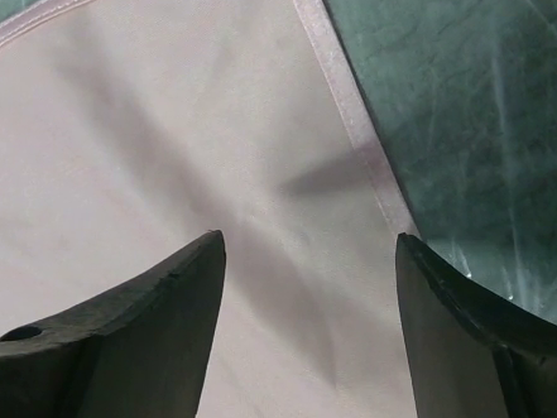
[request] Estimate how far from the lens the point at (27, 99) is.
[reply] 19.9 cm.
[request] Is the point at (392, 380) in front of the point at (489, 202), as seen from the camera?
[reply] No.
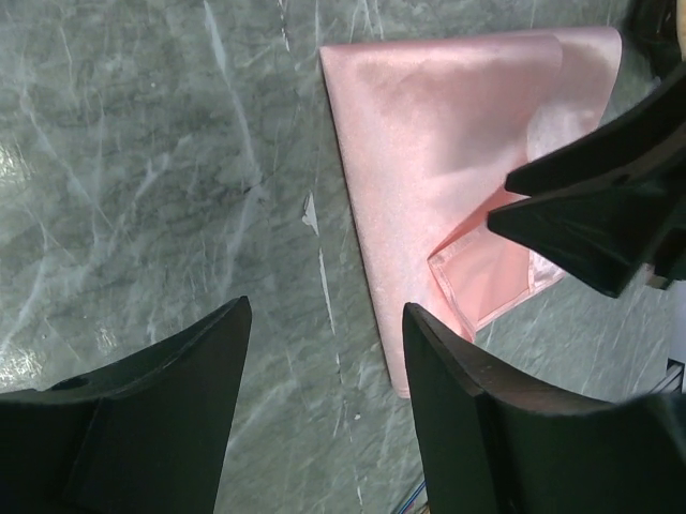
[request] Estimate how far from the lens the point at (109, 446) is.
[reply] 6.2 cm.
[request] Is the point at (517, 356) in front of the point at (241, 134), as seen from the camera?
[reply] No.
